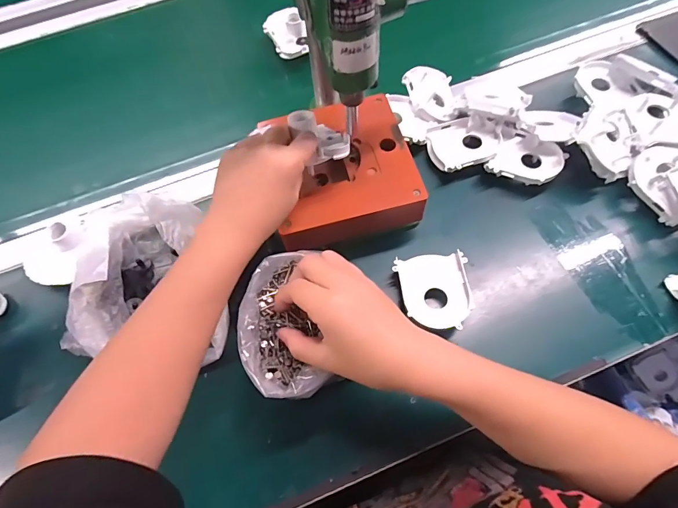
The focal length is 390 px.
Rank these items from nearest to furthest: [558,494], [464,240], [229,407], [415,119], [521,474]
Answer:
[558,494] → [521,474] → [229,407] → [464,240] → [415,119]

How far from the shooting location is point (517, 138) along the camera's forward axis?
18.18 inches

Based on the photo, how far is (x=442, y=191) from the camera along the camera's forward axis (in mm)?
459

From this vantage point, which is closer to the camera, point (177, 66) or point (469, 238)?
point (469, 238)

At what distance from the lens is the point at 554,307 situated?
0.392 metres

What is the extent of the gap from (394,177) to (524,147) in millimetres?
185

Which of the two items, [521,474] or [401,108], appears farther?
[401,108]

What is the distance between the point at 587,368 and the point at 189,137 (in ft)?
5.824

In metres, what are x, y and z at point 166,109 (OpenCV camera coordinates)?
(-0.749, -0.628, 1.674)

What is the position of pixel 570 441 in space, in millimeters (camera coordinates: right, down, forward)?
(162, 132, 270)

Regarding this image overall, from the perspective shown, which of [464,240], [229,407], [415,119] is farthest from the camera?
[415,119]

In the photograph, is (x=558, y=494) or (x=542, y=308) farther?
(x=542, y=308)

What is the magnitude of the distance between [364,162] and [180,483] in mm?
341

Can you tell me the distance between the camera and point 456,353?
0.276 metres

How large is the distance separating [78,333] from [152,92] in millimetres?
1582

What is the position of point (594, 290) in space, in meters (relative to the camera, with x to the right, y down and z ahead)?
(0.262, 0.038, 0.394)

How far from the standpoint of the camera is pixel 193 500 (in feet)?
1.065

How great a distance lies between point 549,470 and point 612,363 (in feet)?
0.494

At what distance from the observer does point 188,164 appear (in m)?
0.525

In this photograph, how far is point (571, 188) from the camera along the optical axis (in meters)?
0.450

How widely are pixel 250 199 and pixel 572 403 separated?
0.295 meters

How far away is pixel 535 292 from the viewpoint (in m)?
0.399

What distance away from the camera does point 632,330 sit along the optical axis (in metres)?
0.378
